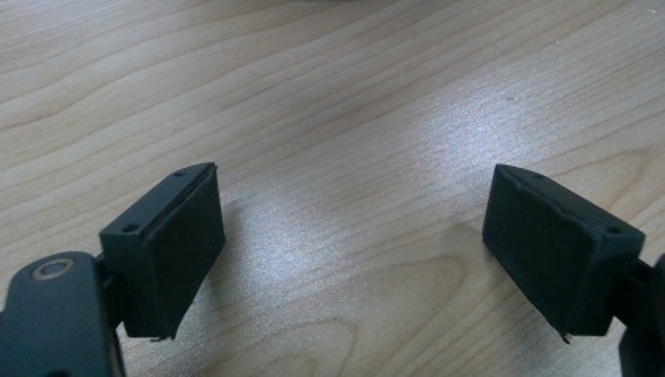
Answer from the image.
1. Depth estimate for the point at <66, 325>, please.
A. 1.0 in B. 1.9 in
B.
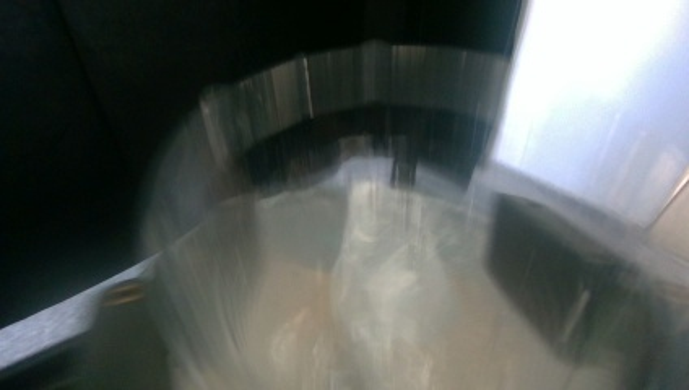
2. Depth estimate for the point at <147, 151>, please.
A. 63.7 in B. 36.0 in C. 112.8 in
B.
